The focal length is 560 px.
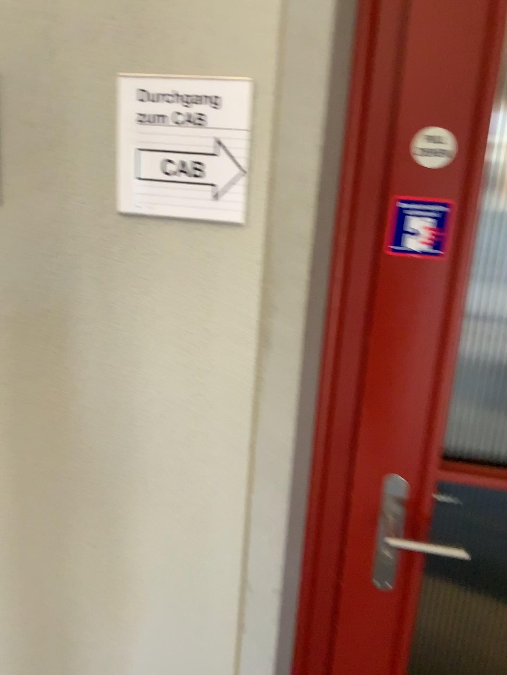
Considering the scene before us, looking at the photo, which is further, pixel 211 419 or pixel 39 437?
pixel 39 437

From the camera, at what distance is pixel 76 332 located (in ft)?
3.28

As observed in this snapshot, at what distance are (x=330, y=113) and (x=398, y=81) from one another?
5.5 inches

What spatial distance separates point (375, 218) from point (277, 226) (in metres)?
0.17

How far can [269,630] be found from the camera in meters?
1.01

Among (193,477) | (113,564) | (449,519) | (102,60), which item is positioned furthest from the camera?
(113,564)

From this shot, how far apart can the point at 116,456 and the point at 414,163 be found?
73 cm

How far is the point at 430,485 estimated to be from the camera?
959mm

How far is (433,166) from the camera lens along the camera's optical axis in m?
0.86

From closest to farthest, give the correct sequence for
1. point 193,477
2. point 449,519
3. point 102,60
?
point 102,60 → point 449,519 → point 193,477

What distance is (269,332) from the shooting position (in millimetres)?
884

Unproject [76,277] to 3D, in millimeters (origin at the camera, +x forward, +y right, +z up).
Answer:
(973, -305, 93)

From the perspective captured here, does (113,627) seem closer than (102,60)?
No

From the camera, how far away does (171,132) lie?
878mm

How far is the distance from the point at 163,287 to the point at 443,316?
1.51 feet

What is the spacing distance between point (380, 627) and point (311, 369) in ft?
1.74

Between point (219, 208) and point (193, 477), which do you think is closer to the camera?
point (219, 208)

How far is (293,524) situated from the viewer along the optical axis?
1.00m

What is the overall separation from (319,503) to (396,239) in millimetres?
496

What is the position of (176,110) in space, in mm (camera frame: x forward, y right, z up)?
(867, -117, 340)

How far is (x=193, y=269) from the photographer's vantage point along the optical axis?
0.92 meters

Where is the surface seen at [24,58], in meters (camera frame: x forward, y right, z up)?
(0.91, -0.37, 0.44)

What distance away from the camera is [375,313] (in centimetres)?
95
